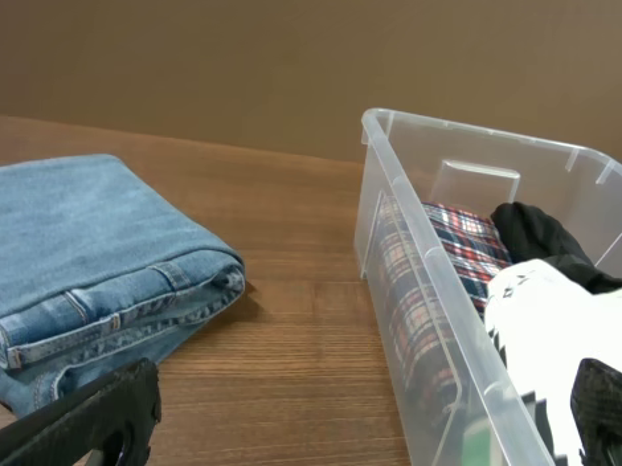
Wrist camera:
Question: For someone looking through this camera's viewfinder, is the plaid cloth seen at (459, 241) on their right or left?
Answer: right

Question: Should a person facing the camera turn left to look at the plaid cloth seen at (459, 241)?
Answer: yes

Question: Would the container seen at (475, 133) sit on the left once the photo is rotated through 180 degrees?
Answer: yes

